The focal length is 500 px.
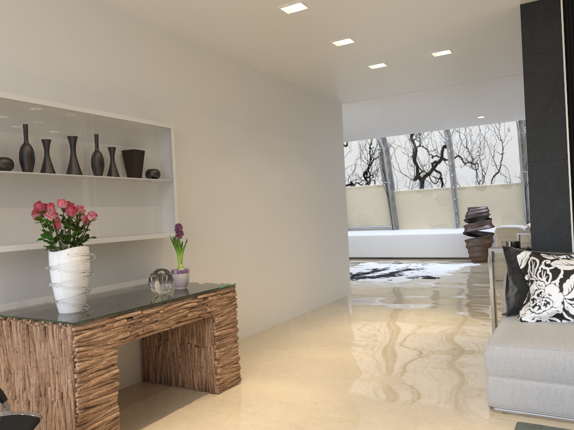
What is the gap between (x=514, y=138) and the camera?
11.1 meters

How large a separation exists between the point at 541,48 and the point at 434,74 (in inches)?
84.2

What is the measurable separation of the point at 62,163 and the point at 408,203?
412 inches

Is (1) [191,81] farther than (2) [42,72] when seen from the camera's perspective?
Yes

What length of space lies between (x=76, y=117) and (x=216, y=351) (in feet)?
6.11

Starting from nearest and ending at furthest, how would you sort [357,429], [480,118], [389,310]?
[357,429], [389,310], [480,118]

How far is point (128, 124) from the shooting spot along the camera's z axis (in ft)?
12.1

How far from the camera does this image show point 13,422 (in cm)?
206

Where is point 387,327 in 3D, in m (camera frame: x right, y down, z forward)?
(1.07, 1.20, 5.28)

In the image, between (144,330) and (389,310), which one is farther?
(389,310)

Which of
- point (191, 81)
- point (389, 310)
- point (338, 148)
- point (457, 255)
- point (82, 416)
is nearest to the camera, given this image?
point (82, 416)

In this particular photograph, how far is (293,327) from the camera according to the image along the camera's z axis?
549 centimetres

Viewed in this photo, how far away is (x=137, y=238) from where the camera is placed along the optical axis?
3.71 metres

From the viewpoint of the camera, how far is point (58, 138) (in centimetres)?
317

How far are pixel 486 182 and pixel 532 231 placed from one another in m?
8.03

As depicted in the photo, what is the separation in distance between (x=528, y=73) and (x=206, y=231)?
3106 mm

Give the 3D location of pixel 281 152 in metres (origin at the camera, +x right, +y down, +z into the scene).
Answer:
(-0.07, -0.75, 5.93)

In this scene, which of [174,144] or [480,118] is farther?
[480,118]

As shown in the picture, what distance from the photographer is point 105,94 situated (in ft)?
12.2

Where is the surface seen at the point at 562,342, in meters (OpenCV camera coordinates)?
(1.59, 0.74, 2.88)

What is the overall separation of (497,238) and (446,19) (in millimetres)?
5642

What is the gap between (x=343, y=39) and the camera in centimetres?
474

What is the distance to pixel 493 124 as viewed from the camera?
11.0 meters
